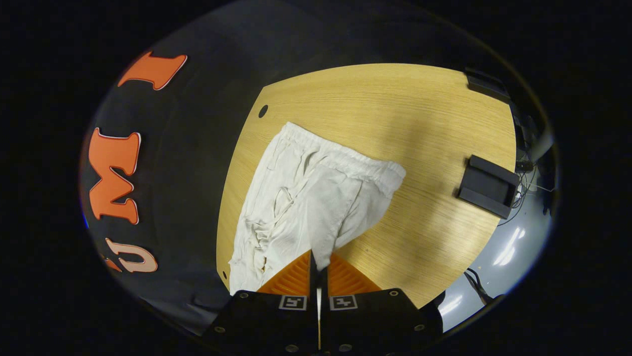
Does the spot at x=312, y=132 appear deeper in the image than the spot at x=432, y=213? Reply YES or NO.
YES

Does the spot at x=264, y=68 appear deeper in the image than the spot at x=246, y=220? Reply YES or NO.
YES

Does the spot at x=239, y=86 appear deeper in the image than the spot at x=414, y=132? Reply YES or NO.
YES

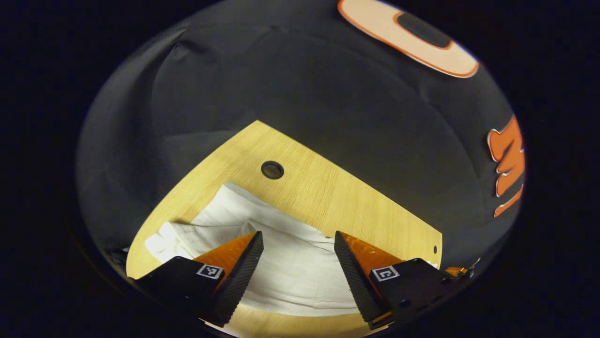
Does the spot at x=341, y=79 appear deeper in the image than the spot at x=393, y=267? Reply YES or NO.
YES

Does the spot at x=316, y=80 appear deeper in the image than the spot at x=340, y=234? Reply YES or NO.
YES

Does the spot at x=363, y=268 appear deeper in the image than the spot at x=289, y=61? Reply YES or NO.
NO

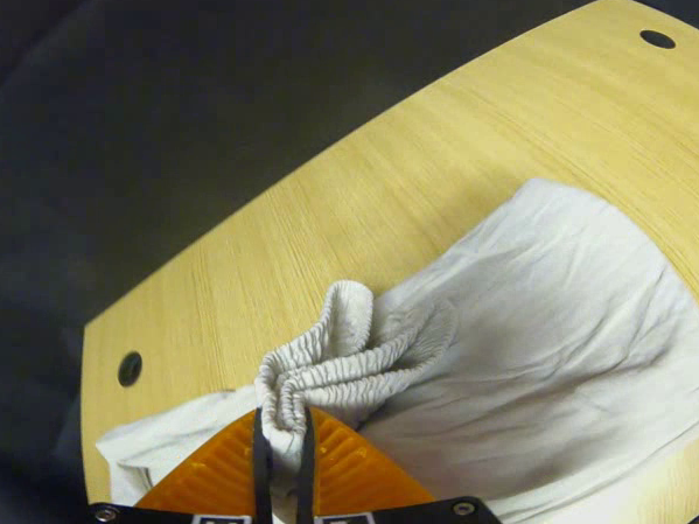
Does the spot at x=112, y=272 appear deeper in the image than the spot at x=542, y=300? Reply YES or NO.
YES

